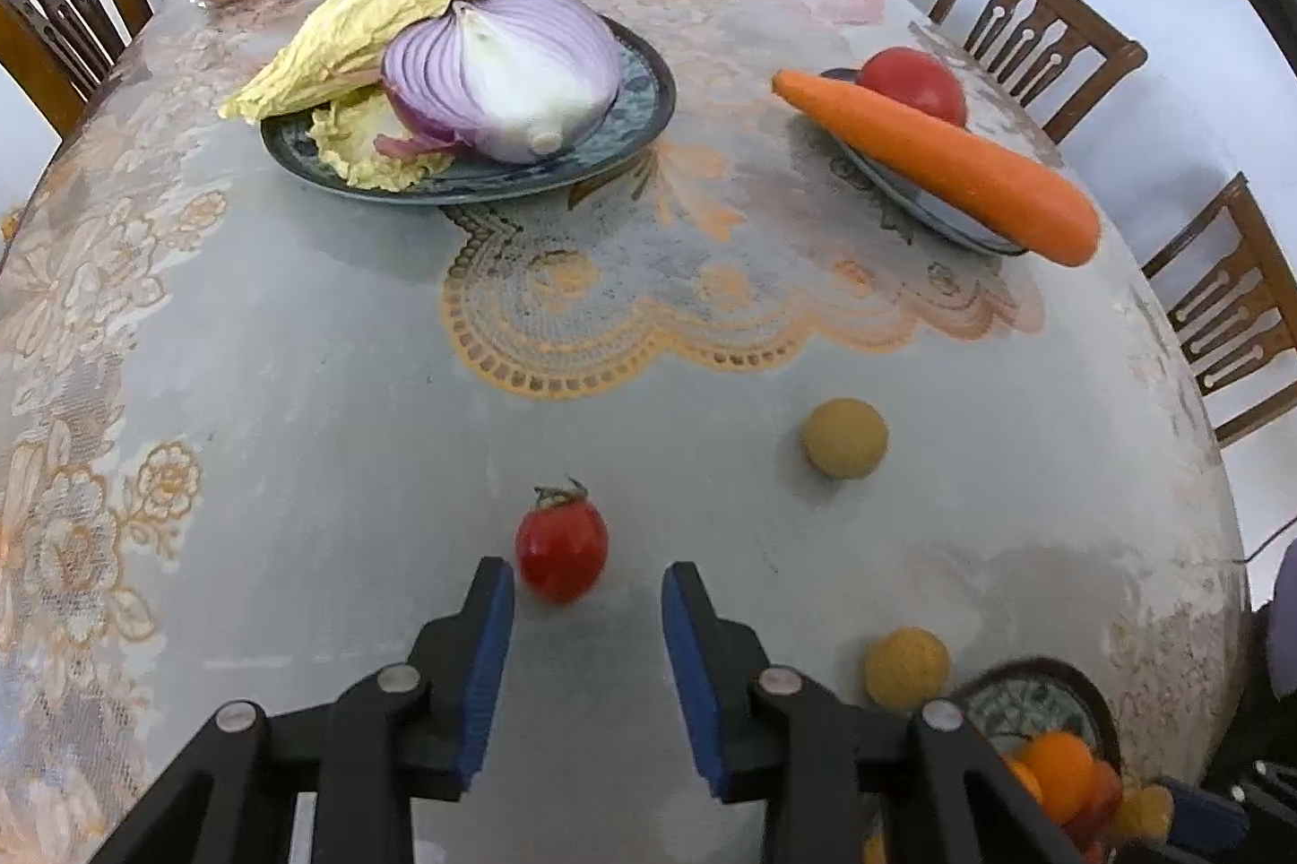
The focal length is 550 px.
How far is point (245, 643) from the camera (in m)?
0.12
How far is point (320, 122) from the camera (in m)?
0.16
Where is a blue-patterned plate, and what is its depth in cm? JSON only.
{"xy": [643, 108], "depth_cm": 20.0}
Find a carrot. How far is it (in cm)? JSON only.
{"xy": [1016, 196], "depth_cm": 17.0}
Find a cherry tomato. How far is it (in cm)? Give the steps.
Location: (563, 540)
Edge pixels: (517, 553), (606, 532)
Size in the image = sqrt((606 - 517)^2 + (553 - 532)^2) = 91 px
Physical size ≈ 2.2 cm
Depth = focal length * physical size / size in the image = 550 * 2.2 / 91 = 13.3 cm
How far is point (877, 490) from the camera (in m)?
0.16
